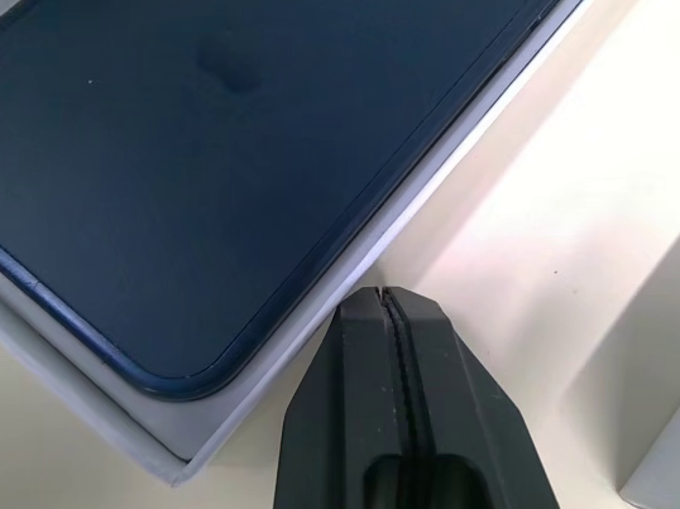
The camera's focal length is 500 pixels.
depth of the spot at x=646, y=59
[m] Roughly 0.124 m
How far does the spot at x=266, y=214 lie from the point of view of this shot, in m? Roughly 0.090 m
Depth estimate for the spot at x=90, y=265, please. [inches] Roughly 3.4 in
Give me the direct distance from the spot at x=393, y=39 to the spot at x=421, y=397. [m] Roughly 0.075 m
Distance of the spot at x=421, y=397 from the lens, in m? Roughly 0.063 m
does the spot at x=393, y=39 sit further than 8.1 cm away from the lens Yes
